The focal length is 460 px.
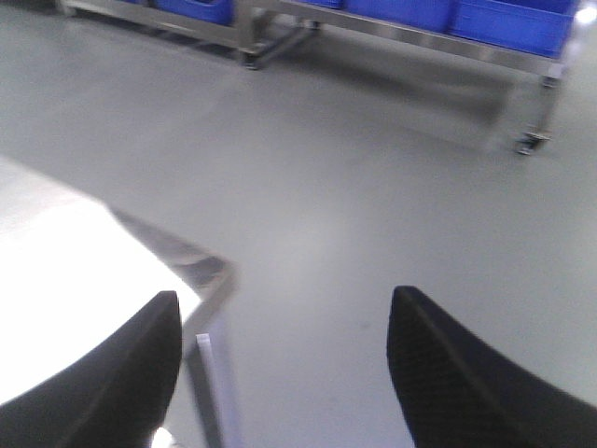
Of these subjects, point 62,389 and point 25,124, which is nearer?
point 62,389

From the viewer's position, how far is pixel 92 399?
0.253 ft

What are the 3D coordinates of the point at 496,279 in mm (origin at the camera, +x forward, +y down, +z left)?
(1393, 226, -622)

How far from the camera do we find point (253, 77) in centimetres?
234.6

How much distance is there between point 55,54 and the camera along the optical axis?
8.051 feet

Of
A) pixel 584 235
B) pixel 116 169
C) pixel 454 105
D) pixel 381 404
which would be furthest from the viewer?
pixel 454 105

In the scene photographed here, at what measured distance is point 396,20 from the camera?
192.0 centimetres

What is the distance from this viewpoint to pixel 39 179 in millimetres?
483

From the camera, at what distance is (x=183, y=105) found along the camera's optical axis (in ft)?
6.94

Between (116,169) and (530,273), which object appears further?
(116,169)

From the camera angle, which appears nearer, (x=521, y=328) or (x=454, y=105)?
(x=521, y=328)

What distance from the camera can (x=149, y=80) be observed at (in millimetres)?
2279

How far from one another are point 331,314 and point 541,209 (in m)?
0.91

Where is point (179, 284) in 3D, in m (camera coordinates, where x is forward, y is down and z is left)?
(0.381, 0.066, 0.090)

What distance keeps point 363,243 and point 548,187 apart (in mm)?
801

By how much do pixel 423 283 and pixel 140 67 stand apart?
1.80 metres

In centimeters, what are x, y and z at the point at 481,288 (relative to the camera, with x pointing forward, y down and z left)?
(136.5, 24.9, -56.6)

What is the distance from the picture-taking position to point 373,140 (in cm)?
195.7

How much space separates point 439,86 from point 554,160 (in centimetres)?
69.9

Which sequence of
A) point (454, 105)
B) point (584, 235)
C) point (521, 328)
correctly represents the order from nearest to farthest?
point (521, 328) < point (584, 235) < point (454, 105)

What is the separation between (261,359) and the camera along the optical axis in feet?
3.83

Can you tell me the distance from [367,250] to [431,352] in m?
1.39

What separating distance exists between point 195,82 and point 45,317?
6.781 feet
